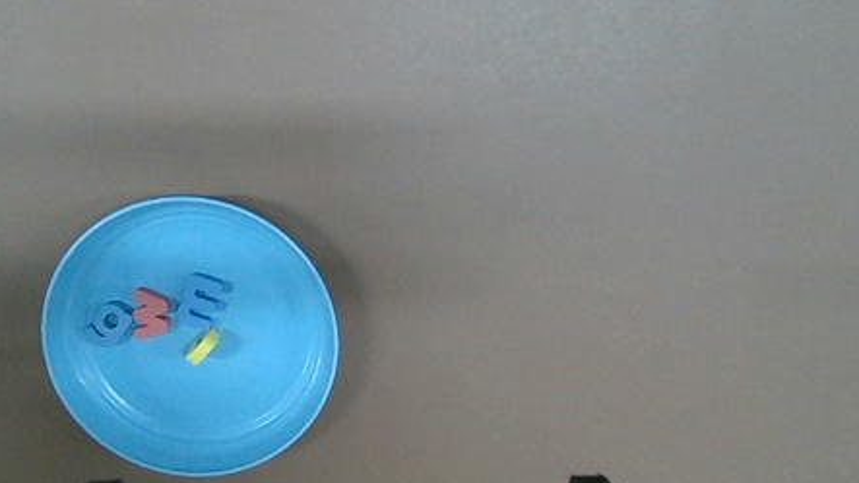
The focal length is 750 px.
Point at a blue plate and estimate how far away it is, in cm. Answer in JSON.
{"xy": [190, 332], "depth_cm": 51.7}
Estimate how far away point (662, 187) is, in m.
0.502
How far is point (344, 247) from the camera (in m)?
0.510
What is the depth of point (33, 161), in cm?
50.0
